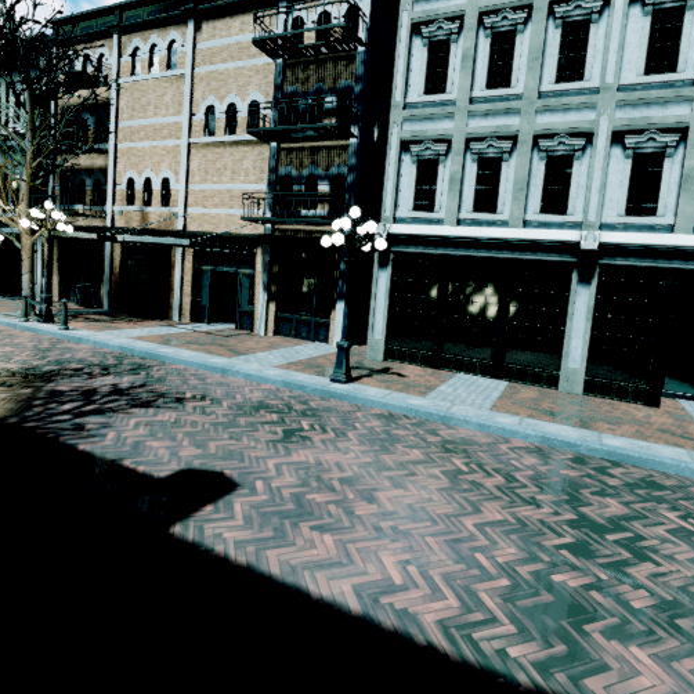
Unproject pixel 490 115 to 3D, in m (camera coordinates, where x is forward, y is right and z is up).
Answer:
(10.31, 3.53, 5.69)

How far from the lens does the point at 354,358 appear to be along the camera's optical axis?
12.4 meters

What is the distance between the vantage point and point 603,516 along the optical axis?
16.2ft

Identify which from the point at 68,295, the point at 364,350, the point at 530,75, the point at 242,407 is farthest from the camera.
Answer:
the point at 68,295

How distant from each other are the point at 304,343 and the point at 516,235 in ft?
23.8

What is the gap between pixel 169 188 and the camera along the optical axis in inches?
672

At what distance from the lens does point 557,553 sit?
420cm

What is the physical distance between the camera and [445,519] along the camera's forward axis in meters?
4.68

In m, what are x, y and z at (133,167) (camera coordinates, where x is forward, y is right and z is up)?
(17.61, -8.45, 7.15)

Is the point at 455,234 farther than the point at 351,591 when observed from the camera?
Yes

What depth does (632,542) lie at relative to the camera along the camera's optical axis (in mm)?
4464

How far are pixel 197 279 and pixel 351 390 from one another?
34.1 ft

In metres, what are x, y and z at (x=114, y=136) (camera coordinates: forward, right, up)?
(17.72, -9.30, 8.49)

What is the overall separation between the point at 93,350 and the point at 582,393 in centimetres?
1192

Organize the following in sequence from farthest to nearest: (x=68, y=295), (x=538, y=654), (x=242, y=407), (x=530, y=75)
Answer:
1. (x=68, y=295)
2. (x=530, y=75)
3. (x=242, y=407)
4. (x=538, y=654)

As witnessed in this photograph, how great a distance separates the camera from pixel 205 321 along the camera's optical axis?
16820 mm

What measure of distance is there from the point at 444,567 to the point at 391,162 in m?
10.3

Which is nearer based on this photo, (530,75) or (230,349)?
(530,75)

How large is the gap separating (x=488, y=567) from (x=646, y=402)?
25.5 ft

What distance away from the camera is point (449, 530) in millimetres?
4485

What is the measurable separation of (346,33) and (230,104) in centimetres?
525

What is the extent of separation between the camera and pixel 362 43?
12.3 m

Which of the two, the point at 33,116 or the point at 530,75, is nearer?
the point at 530,75
